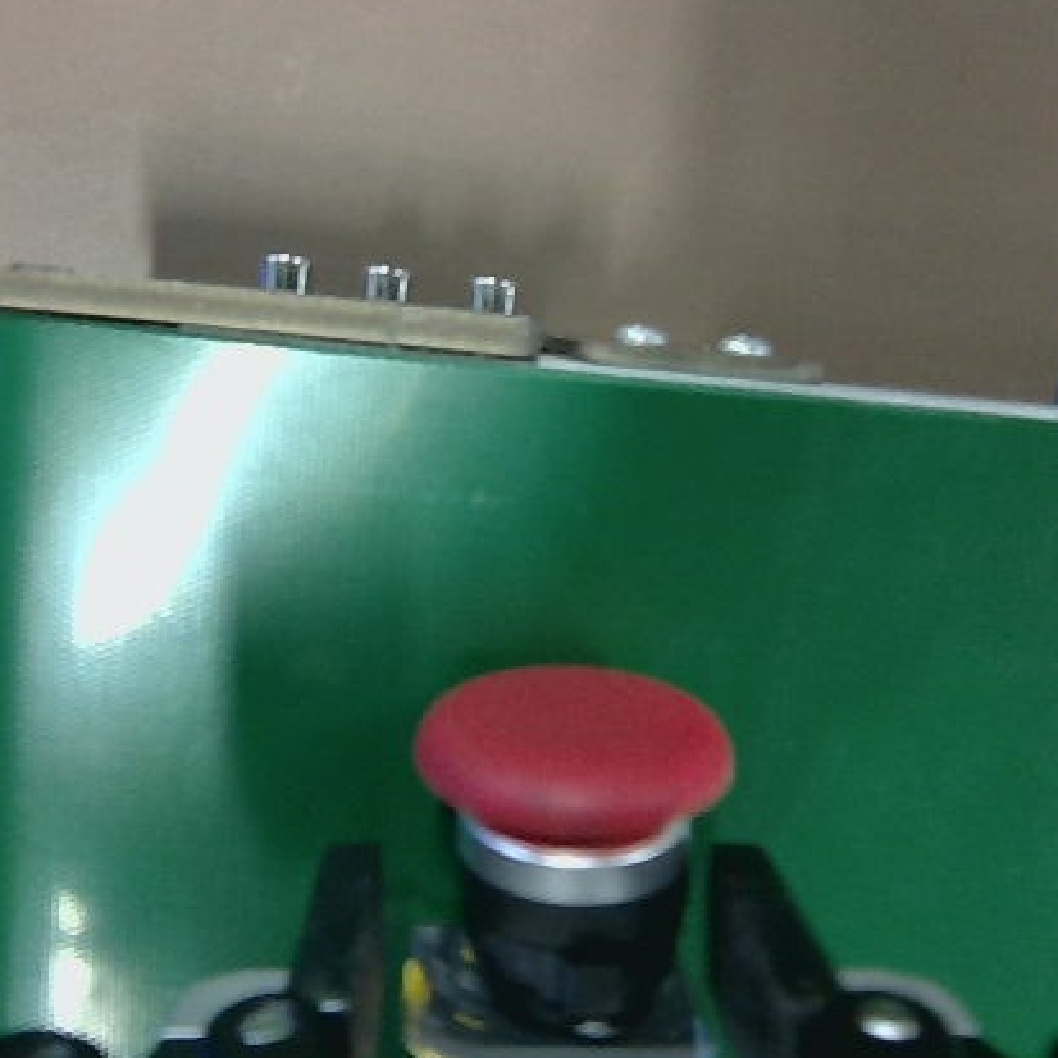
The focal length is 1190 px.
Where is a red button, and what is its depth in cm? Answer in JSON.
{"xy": [593, 759], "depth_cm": 14.1}
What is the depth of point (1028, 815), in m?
0.175
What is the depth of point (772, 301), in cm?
22.8
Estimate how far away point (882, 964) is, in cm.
17.8
